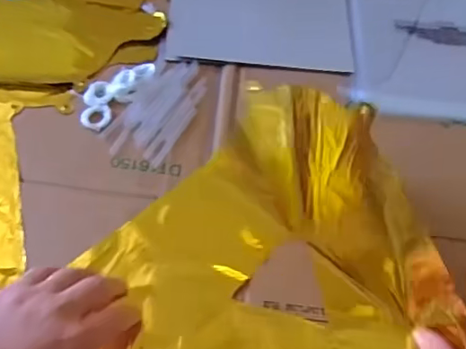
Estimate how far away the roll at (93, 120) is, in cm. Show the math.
Opposite edges: (78, 118), (112, 118)
Actual span ≈ 3.1 cm
Span in the image = 112 − 78 = 34 px
Focal length ≈ 530 px
Depth = focal length × actual span / span in the image = 530 × 3.1 / 34 = 48.3 cm
